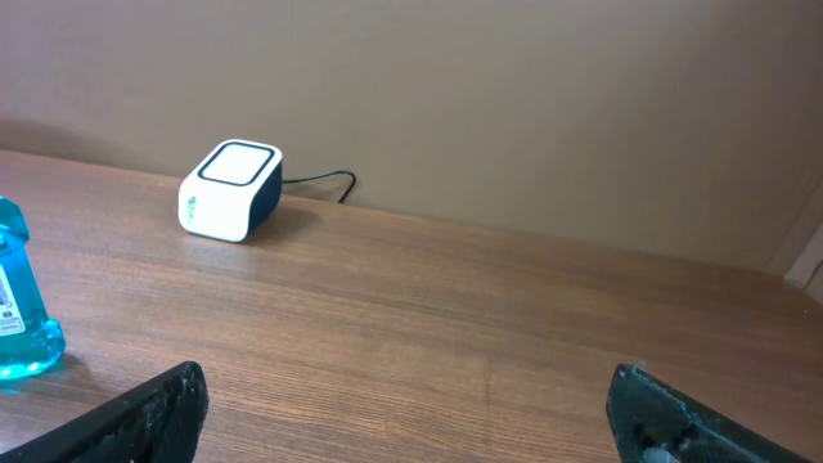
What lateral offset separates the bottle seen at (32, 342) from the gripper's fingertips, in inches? 10.2 inches left
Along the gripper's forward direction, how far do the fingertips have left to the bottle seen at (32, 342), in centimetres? Roughly 15.3 centimetres
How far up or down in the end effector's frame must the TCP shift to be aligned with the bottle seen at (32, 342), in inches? 4.7 inches down
